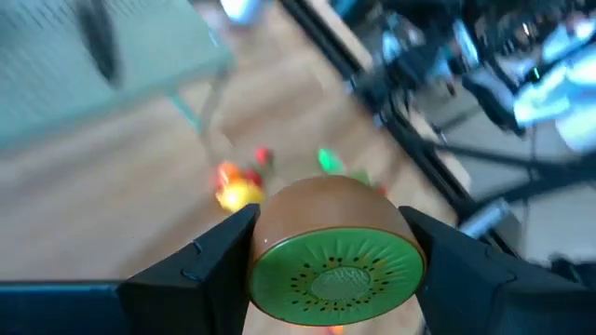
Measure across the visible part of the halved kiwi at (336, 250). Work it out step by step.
Physical span ≈ 4.3 cm
Endpoints: (252, 250), (420, 250)
Span in the image = 420 - 252 = 168 px
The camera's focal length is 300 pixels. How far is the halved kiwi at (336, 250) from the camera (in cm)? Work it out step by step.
Depth = focal length · physical span / span in the image = 300 · 4.3 / 168 = 7.7 cm
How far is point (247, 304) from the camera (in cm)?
8.9
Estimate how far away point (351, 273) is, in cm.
8.0
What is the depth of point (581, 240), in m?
2.867
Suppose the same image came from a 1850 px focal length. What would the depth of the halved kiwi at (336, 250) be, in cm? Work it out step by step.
Depth = focal length · physical span / span in the image = 1850 · 4.3 / 168 = 47.4 cm
